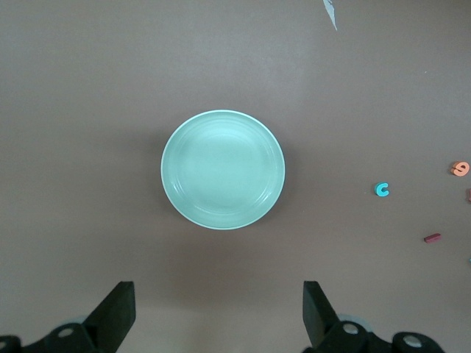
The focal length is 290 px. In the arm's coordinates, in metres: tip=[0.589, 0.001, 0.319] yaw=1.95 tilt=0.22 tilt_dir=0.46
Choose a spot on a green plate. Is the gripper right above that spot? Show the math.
Green plate: pixel (223, 165)
Where the gripper would land: (226, 158)
Offset right in the picture ≈ -0.006 m
Offset up in the picture ≈ -0.013 m
Picture right, in the arm's axes = (cos(yaw), sin(yaw)) = (cos(1.95), sin(1.95)) = (-0.370, 0.929)
Picture up, in the arm's axes = (-sin(yaw), cos(yaw)) = (-0.929, -0.370)
Move = offset right * picture right + offset up * picture up = -0.006 * (-0.370, 0.929) + (-0.013) * (-0.929, -0.370) = (0.014, -0.001) m
Target = tip + move = (0.589, 0.001) + (0.014, -0.001) = (0.603, 0.000) m
Length of the move = sqrt(0.014^2 + (-0.001)^2) = 0.014 m
Lined up (within 0.02 m)? 0.014 < 0.02, so yes
